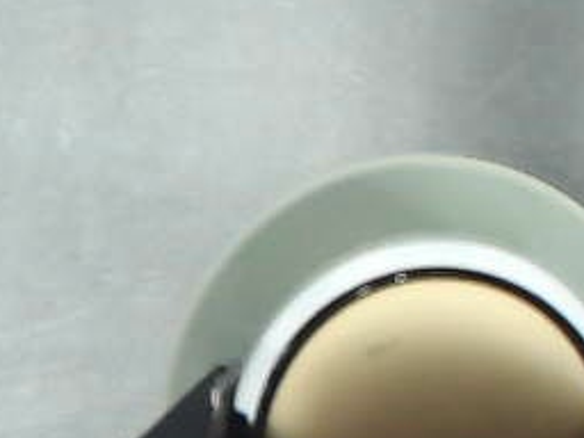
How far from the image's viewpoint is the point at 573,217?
13.5cm

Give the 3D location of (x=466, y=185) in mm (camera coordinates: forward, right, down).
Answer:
(128, 22, -4)

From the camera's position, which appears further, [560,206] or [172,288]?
[172,288]

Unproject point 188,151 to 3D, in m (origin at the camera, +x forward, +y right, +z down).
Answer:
(0.408, -0.039, -0.026)

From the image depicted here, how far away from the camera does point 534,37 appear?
1.285 feet

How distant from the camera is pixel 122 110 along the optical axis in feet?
1.348

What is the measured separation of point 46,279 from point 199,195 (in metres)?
0.063

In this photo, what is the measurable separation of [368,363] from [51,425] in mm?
319

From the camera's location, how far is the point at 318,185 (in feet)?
0.427

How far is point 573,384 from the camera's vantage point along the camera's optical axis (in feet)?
0.352

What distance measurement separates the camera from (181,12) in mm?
405

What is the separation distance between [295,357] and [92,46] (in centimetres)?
31.7

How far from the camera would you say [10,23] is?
1.321 ft

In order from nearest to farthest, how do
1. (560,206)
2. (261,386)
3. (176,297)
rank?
(261,386)
(560,206)
(176,297)

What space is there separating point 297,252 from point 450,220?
19 millimetres

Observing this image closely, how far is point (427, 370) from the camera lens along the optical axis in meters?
0.110

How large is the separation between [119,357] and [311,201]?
28.7cm

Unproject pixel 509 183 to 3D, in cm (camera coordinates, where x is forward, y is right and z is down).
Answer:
(13.1, 2.8, -0.4)

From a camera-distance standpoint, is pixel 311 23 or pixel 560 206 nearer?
pixel 560 206

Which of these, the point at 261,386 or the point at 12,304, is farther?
the point at 12,304

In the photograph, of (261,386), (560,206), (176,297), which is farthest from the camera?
(176,297)

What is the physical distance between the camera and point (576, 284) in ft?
0.422
